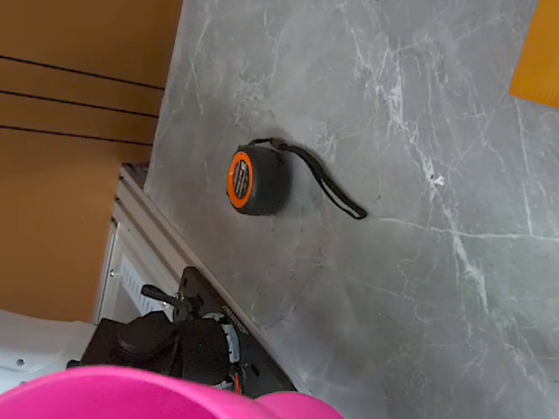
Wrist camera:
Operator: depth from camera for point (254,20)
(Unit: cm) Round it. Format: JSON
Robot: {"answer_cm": 53}
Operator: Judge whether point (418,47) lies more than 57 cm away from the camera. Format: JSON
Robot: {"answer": false}
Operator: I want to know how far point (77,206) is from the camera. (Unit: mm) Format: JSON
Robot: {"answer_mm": 752}
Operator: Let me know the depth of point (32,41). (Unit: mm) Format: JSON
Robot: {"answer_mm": 639}
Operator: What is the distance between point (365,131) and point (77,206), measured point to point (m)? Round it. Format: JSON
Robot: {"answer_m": 0.48}
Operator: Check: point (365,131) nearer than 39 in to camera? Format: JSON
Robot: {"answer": true}
